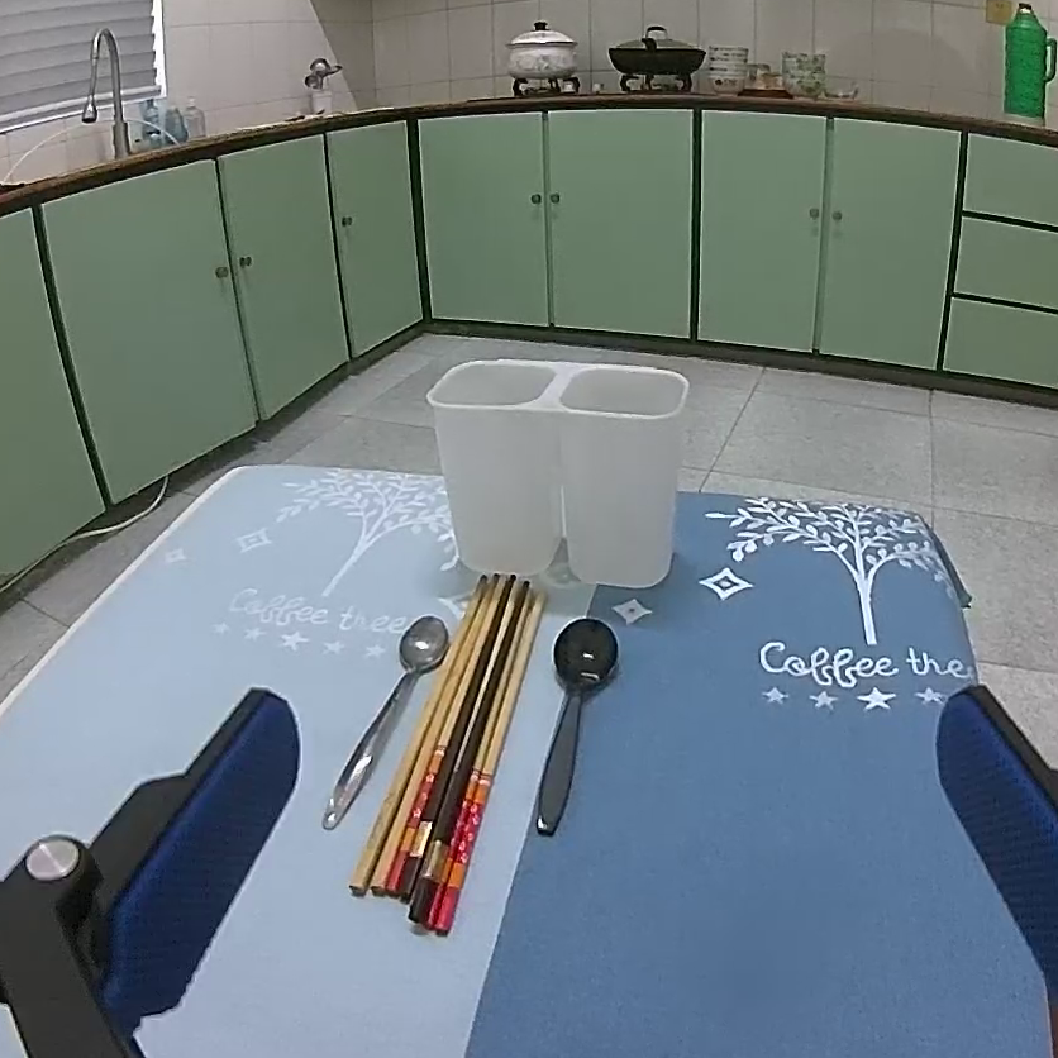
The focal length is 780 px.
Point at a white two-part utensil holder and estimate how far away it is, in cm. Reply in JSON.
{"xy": [549, 451], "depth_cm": 44.8}
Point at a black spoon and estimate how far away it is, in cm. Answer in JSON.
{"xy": [585, 651], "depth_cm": 41.4}
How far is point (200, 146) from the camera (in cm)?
146.0
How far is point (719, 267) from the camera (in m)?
2.15
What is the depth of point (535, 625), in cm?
45.0
